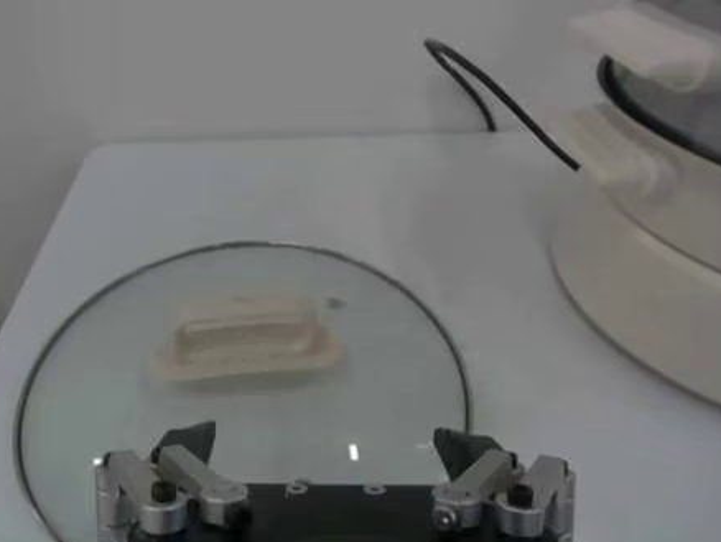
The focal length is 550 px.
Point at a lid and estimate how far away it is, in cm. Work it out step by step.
Location: (270, 340)
Opposite edges: (14, 454), (443, 328)
Apparent size = √((443 − 14)² + (454 − 328)²) = 447 px
Physical size ≈ 27.0 cm
Depth = focal length × physical size / apparent size = 550 × 27.0 / 447 = 33.2 cm
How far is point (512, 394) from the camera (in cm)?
33.5
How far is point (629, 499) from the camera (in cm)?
28.4
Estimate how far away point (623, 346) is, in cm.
35.6
